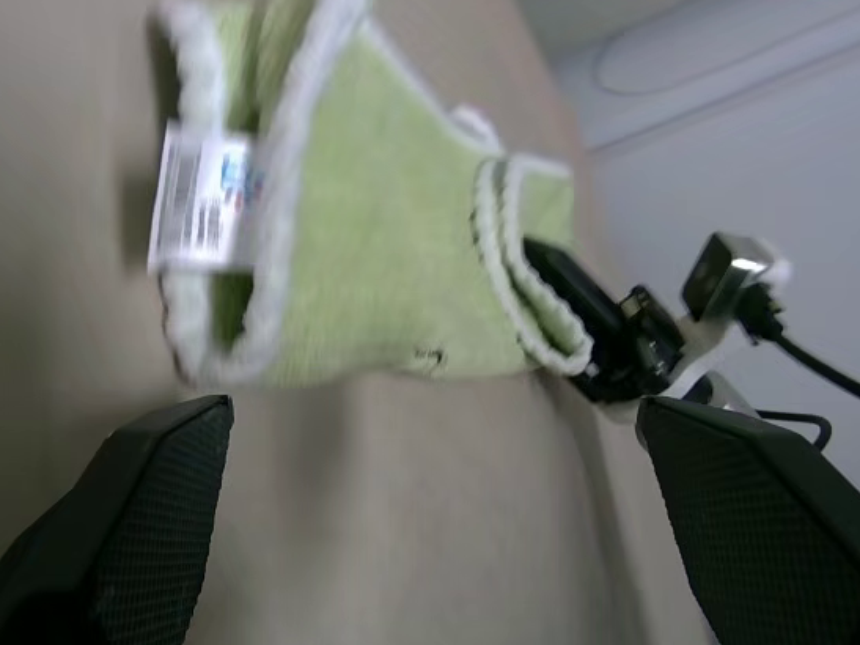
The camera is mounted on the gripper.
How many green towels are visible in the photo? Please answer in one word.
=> One
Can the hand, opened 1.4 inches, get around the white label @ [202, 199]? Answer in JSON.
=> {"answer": true}
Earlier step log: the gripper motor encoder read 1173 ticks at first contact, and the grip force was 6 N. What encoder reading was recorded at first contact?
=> 1173 ticks
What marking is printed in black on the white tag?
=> Barcode lines
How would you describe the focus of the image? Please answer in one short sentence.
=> The image is somewhat blurry overall.
